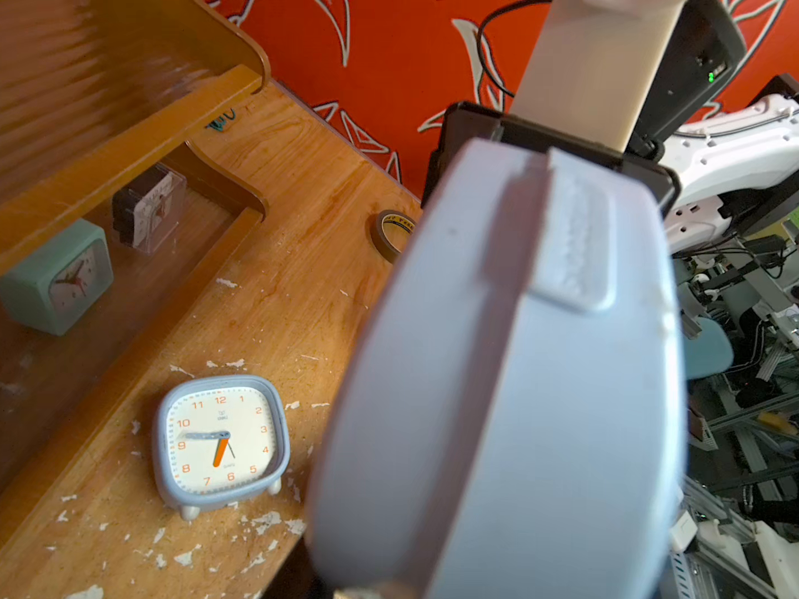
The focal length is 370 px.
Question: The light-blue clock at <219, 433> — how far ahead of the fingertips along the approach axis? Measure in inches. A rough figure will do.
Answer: ~6 in

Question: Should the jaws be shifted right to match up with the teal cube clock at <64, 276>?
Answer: no

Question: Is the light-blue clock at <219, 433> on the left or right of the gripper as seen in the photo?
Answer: left

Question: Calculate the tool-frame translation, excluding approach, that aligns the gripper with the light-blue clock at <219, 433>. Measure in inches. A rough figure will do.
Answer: left: 6 in, then down: 5 in

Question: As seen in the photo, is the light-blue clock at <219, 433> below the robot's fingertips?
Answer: no

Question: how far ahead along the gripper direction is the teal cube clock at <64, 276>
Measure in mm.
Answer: ~174 mm

